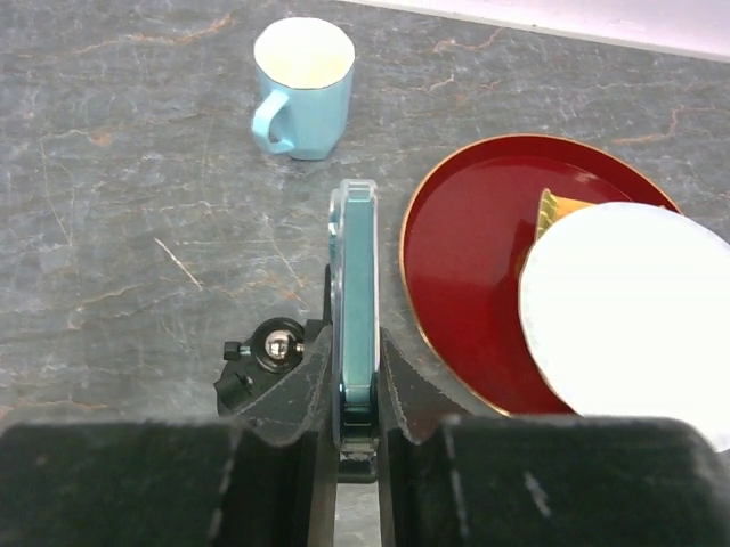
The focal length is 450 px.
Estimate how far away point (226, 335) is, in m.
0.381
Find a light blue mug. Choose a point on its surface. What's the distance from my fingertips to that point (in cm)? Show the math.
Where the fingertips would meet: at (357, 336), depth ≈ 14.9 cm
Light blue mug: at (302, 54), depth ≈ 38.4 cm
Ahead = object depth − fingertip depth = 38.4 − 14.9 = 23.5 cm
Right of the fingertips ≈ -5.0 cm
Down from the fingertips ≈ -21.2 cm
Total distance = √(ahead² + right² + down²) = √(23.5² + (-5.0)² + (-21.2)²) = 32.0 cm
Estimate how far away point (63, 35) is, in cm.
50.2
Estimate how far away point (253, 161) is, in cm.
45.5
